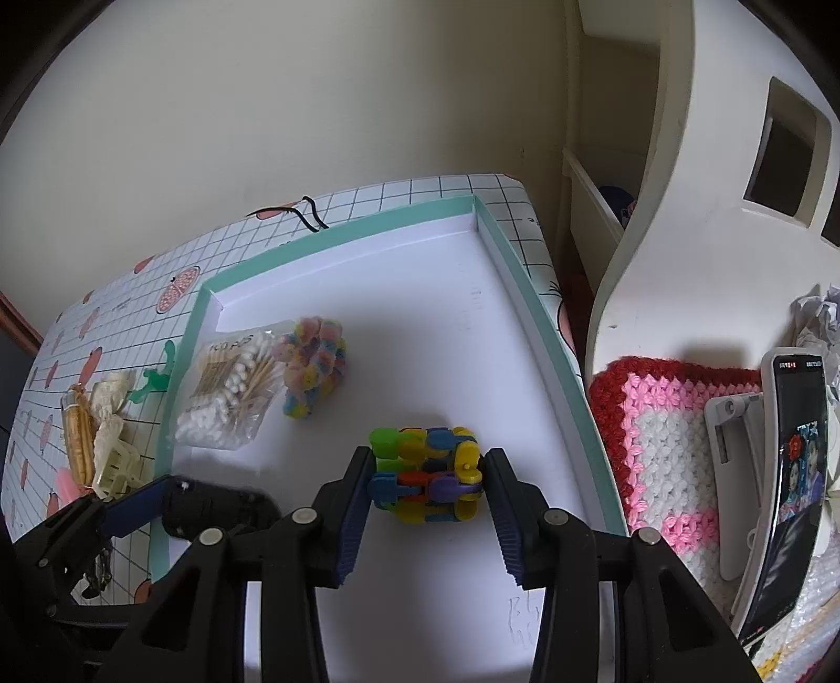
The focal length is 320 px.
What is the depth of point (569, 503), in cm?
12.4
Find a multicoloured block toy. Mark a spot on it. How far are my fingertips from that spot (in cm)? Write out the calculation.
Where the fingertips would meet: at (428, 458), depth ≈ 12.9 cm
Multicoloured block toy: at (427, 477), depth ≈ 10.6 cm
Ahead = object depth - fingertip depth = 10.6 - 12.9 = -2.3 cm
Right of the fingertips ≈ -0.1 cm
Down from the fingertips ≈ 0.0 cm
Distance = sqrt(ahead^2 + right^2 + down^2) = sqrt((-2.3)^2 + (-0.1)^2 + 0.0^2) = 2.3 cm
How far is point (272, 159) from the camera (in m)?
0.326
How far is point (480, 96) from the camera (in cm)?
26.0
